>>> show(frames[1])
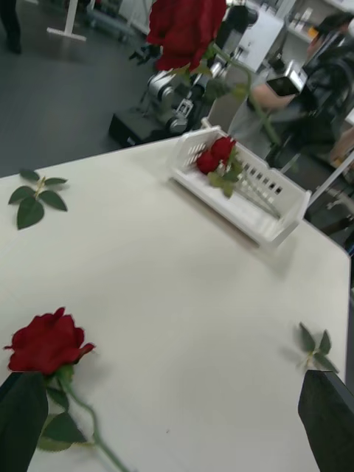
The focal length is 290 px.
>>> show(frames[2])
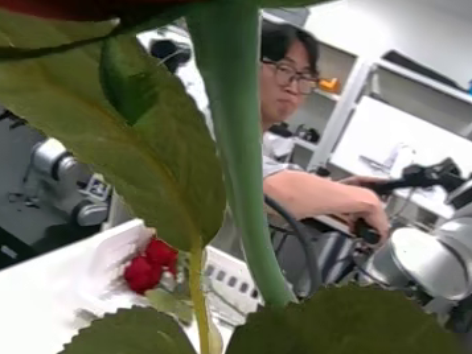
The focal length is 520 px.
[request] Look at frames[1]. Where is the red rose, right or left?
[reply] left
